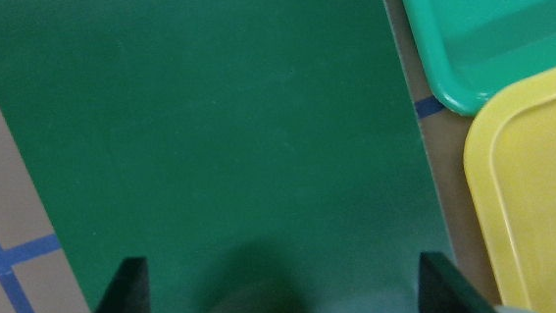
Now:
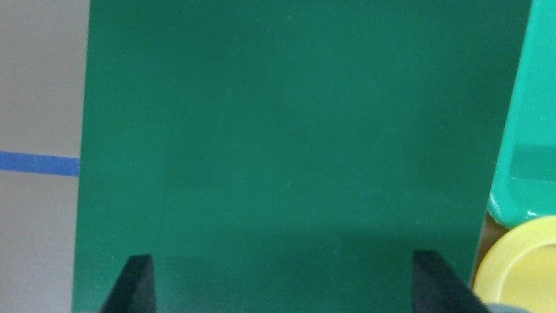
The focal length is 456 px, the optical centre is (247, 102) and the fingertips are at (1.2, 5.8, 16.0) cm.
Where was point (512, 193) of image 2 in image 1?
[461, 83]
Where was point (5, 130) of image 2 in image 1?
[11, 227]
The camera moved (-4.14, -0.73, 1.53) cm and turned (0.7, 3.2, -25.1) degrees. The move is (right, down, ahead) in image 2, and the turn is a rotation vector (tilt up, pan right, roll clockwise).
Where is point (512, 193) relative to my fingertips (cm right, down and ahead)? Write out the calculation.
Match in image 1: (461, 83)
Lens distortion: small
Corrected for the turn = (461, 83) rotated by (-0.7, -3.2, 25.1) degrees = (419, 174)
Parallax in x = 419 - 512 = -93 px
Pixels from centre = 419 - 247 = 172 px
Depth = (focal length · move right - pixels from centre · move ahead) / parallax = (456 · (-4.14) - 172 · 1.53) / (-93) = (-1887.84 - 263.16) / (-93) = -2151 / (-93) = 23.1 cm
Right of the camera = (x - centre x) · depth / focal length = (512 - 247) · 23.1 / 456 = 13.4 cm
Down from the camera = (y - centre y) · depth / focal length = (193 - 102) · 23.1 / 456 = 4.6 cm
From the fingertips = (right, down, depth) - fingertips = (13.4, 4.6, 23.1) - (1.2, 5.8, 16.0) = (12.2, -1.2, 7.1) cm
Between the fingers? no
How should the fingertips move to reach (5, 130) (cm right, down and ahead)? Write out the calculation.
Match in image 1: (11, 227)
Lens distortion: small
Corrected for the turn = (11, 227) rotated by (-0.7, -3.2, 25.1) degrees = (-56, 115)
Parallax in x = -56 - 5 = -61 px
Pixels from centre = -56 - 247 = -303 px
Depth = (focal length · move right - pixels from centre · move ahead) / parallax = (456 · (-4.14) - (-303) · 1.53) / (-61) = (-1887.84 - (-463.59)) / (-61) = -1424.25 / (-61) = 23.3 cm
Right of the camera = (x - centre x) · depth / focal length = (5 - 247) · 23.3 / 456 = -12.4 cm
Down from the camera = (y - centre y) · depth / focal length = (130 - 102) · 23.3 / 456 = 1.4 cm
From the fingertips = (right, down, depth) - fingertips = (-12.4, 1.4, 23.3) - (1.2, 5.8, 16.0) = (-13.6, -4.4, 7.3) cm
Between the fingers? no
